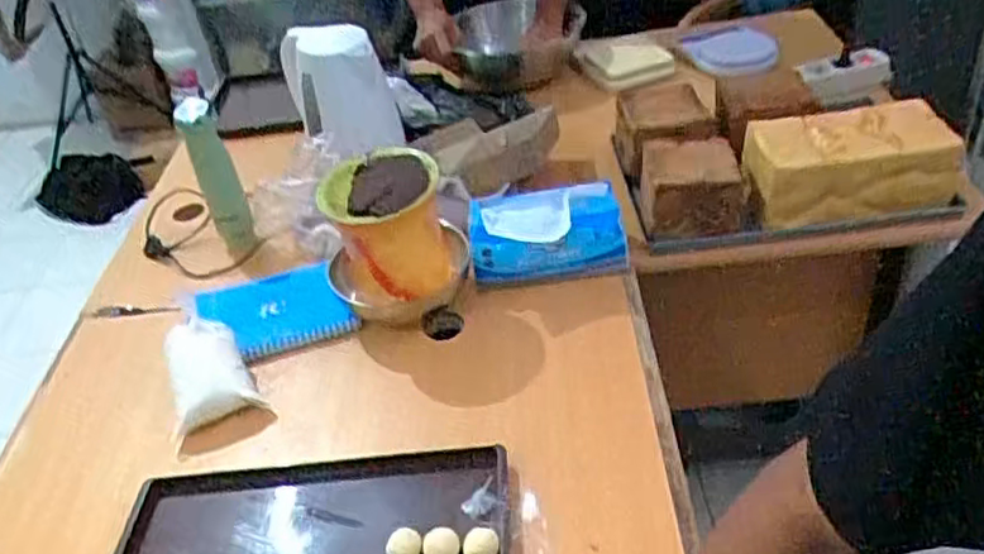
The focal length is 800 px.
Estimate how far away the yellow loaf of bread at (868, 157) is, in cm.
105.2
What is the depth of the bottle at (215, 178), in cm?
109.0
